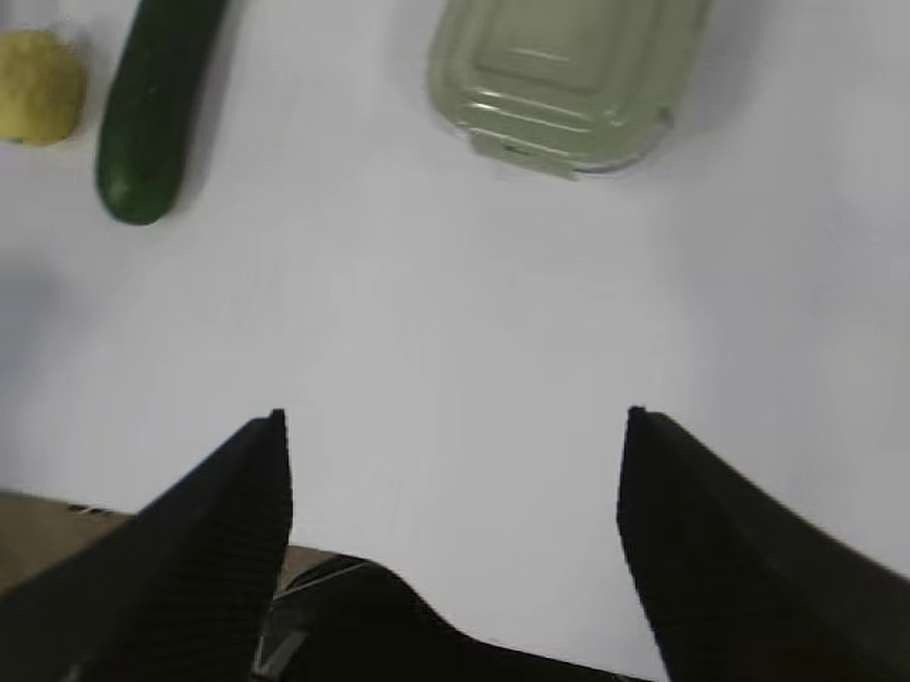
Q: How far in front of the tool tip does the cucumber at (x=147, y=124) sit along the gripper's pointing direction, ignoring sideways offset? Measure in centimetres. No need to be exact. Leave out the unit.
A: 29
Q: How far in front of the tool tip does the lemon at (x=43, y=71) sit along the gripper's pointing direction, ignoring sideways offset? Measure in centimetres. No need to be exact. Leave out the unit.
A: 33
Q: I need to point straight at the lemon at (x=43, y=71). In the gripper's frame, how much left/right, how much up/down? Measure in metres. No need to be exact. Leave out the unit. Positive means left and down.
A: 0.23, -0.03
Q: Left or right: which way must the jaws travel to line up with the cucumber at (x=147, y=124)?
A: left
